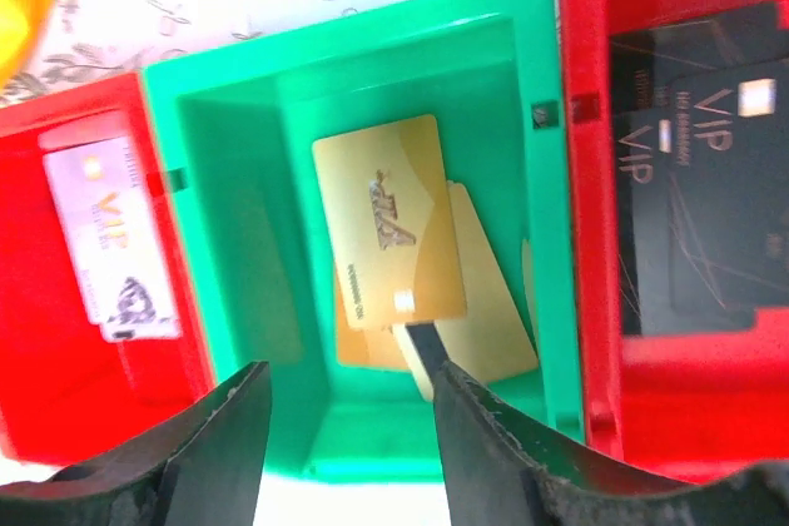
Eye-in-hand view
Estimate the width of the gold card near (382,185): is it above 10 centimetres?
No.
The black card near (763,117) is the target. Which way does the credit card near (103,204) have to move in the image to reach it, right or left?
Right.
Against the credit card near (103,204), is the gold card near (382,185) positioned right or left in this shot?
Right.
